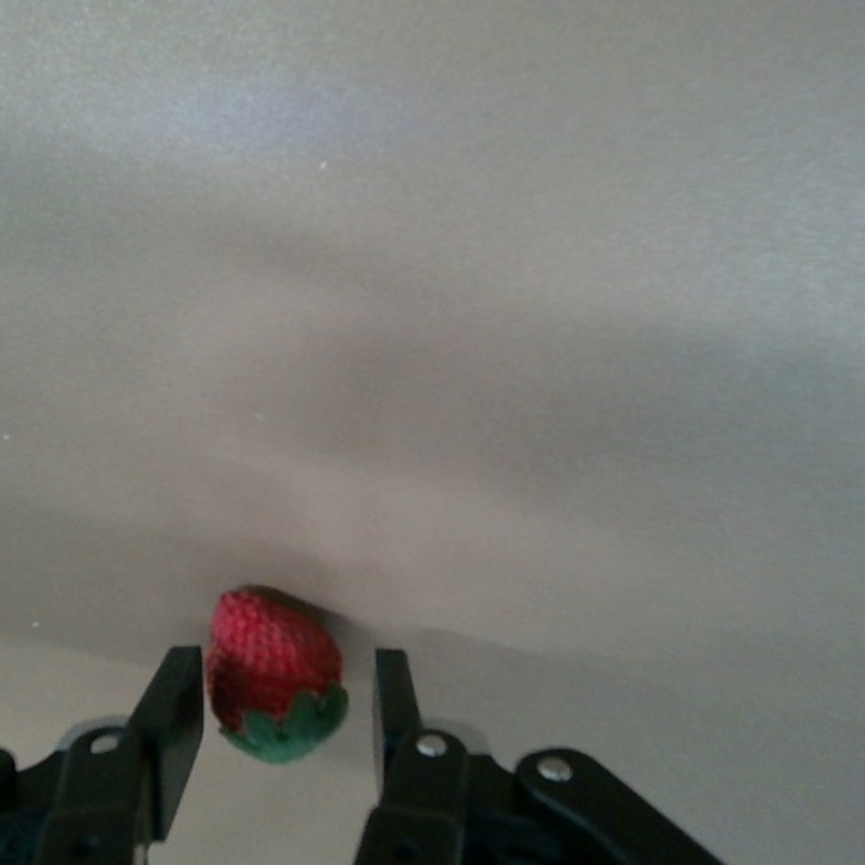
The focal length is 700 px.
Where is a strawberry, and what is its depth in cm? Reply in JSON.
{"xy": [280, 701], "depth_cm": 15.1}
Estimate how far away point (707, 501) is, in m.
0.156
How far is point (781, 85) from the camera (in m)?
0.132
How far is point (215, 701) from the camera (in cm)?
15.7
